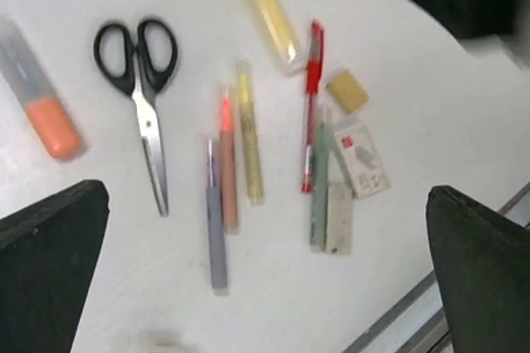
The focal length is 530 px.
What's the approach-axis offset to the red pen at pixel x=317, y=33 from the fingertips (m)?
Approx. 0.277 m.

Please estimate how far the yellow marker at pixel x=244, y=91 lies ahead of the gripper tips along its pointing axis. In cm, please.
Approx. 21.9 cm.

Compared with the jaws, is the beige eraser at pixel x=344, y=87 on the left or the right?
Right.

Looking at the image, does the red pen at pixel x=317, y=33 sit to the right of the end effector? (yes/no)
Yes.

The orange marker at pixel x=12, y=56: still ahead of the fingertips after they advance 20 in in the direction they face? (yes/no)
No.

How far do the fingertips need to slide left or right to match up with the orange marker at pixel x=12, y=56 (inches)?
7.7 in to the left.

